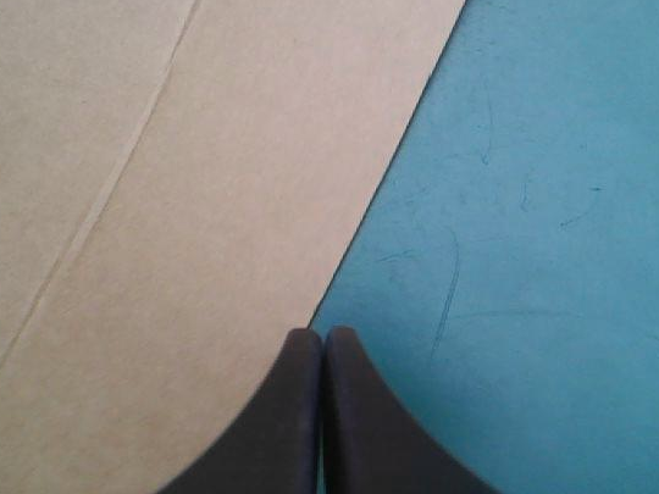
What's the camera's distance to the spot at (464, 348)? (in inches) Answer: 8.9
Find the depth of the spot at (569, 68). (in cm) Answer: 24.0
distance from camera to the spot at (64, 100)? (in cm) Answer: 24.5
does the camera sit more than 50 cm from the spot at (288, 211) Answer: nope
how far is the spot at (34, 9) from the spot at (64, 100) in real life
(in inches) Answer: 1.8
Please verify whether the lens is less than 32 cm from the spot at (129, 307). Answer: yep
